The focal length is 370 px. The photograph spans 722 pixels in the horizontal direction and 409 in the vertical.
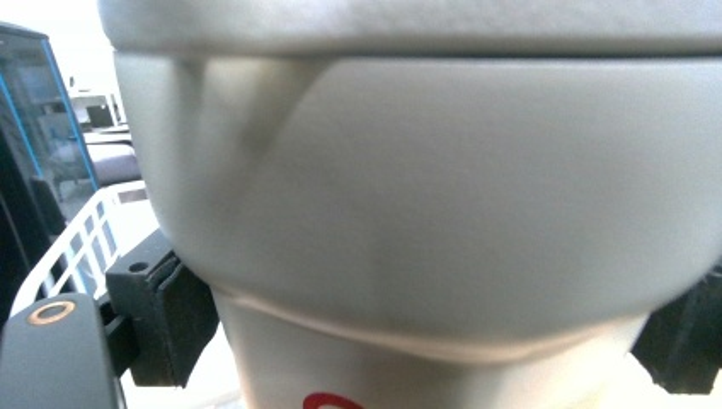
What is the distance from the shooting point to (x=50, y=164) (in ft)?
3.985

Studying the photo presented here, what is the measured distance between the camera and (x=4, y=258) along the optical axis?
38.34 inches

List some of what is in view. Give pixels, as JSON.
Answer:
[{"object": "dark cabinet", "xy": [40, 128]}, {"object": "cup", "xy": [426, 212]}]

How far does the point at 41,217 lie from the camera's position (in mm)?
1096
